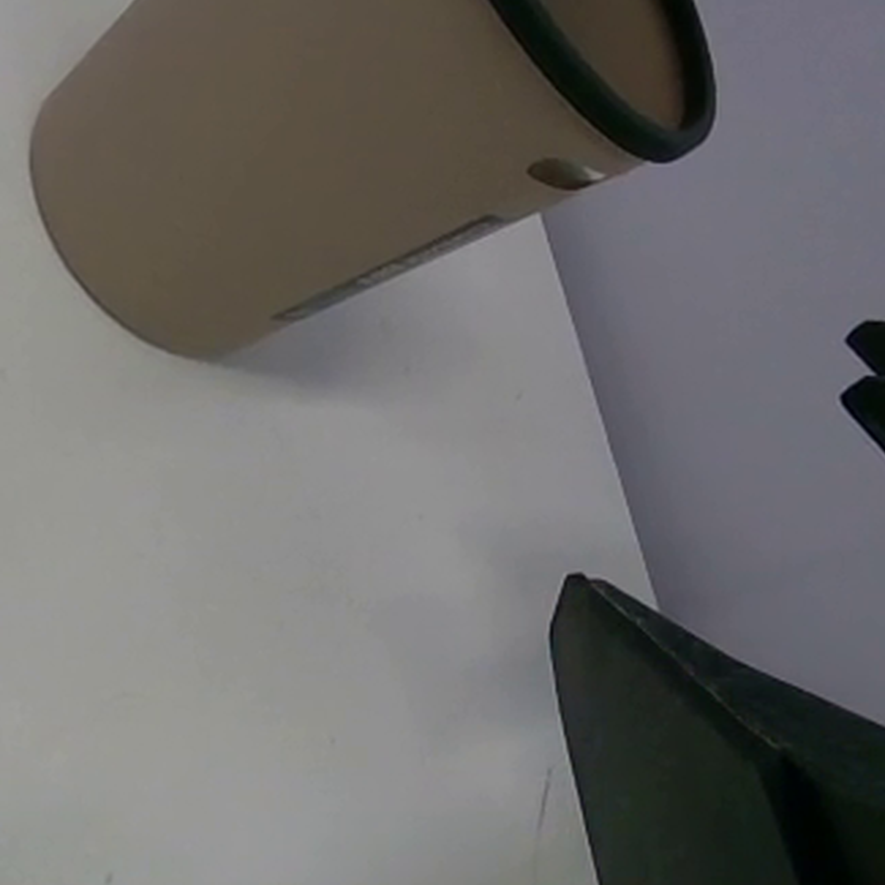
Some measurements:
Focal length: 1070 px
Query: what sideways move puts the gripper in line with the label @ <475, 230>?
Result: Right 7.3 centimetres.
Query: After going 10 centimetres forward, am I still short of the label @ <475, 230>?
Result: Yes.
